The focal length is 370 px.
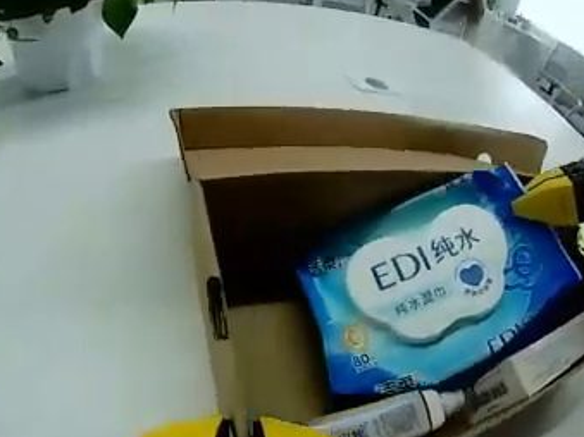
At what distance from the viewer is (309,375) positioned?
0.682 feet

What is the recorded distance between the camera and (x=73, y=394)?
0.17 metres

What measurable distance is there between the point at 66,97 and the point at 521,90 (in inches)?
41.49

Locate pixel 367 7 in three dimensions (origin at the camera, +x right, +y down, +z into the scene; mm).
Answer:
(622, -1610, 2404)

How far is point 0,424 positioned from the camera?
14.1cm

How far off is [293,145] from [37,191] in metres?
0.25

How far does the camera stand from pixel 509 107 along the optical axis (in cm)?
66.7

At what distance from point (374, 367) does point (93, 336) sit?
175 millimetres

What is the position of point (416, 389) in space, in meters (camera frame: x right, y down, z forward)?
(0.072, 0.093, 0.179)

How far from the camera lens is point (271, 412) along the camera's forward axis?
0.19 metres

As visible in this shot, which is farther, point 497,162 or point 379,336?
point 497,162

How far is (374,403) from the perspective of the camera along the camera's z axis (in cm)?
17.7

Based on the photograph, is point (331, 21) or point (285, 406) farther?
point (331, 21)

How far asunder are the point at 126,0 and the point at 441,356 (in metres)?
0.45

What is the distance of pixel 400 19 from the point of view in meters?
2.74

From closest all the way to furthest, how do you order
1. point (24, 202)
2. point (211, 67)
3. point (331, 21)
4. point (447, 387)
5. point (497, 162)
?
1. point (447, 387)
2. point (24, 202)
3. point (497, 162)
4. point (211, 67)
5. point (331, 21)

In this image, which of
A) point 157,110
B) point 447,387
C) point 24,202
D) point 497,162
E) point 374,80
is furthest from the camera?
point 374,80

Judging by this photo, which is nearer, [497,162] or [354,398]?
[354,398]

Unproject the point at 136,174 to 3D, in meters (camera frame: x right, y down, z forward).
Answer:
(-0.143, -0.043, 0.315)

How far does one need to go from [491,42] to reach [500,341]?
4.35 metres

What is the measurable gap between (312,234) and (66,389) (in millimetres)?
186

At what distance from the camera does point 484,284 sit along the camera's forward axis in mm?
192

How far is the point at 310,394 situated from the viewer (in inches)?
7.85
